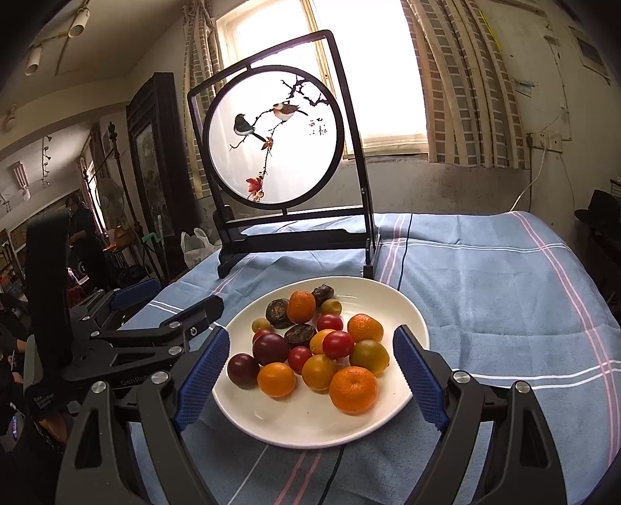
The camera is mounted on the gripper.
Prompt: Can you tell if the spot at pixel 436,366 is closer to the camera than the large tangerine at 353,389? Reply YES or NO.
Response: YES

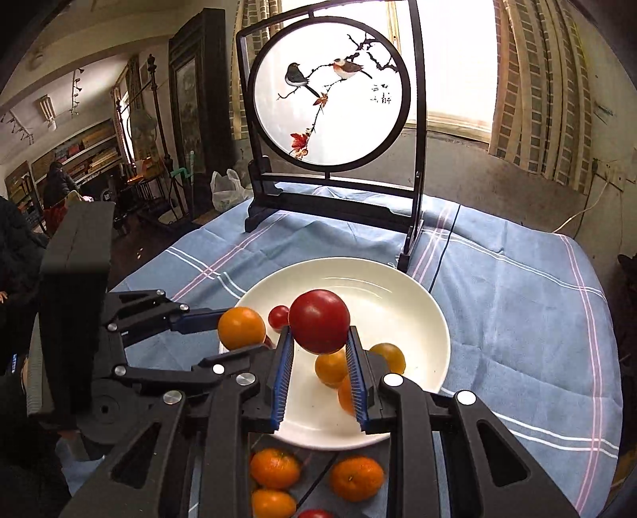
Prompt: Can you tell if the big red tomato at 319,321 is closer to the camera than the spot at pixel 497,399? Reply YES or NO.
Response: YES

